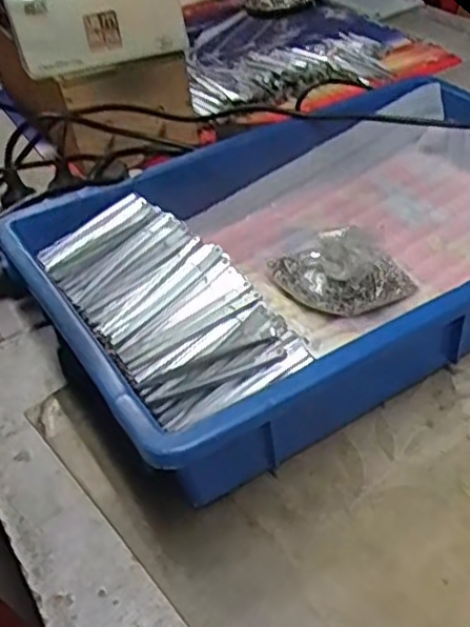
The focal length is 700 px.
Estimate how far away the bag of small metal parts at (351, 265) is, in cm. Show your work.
Opposite edges: (268, 263), (417, 290)
True size ≈ 11.3 cm
Apparent size = √((417 - 268)² + (290 - 263)²) = 151 px
Distance from the camera = focal length · true size / apparent size = 700 · 11.3 / 151 = 52.4 cm
